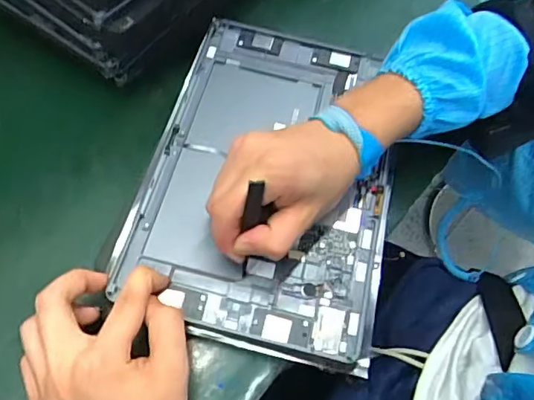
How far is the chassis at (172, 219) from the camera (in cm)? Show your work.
Edges: (310, 40), (233, 346)
Physical span ~ 23.6 cm
Span in the image = sqrt((310 - 233)**2 + (346 - 40)**2) = 316 px
Focal length ~ 510 px
Depth = focal length * physical span / span in the image = 510 * 23.6 / 316 = 38.1 cm
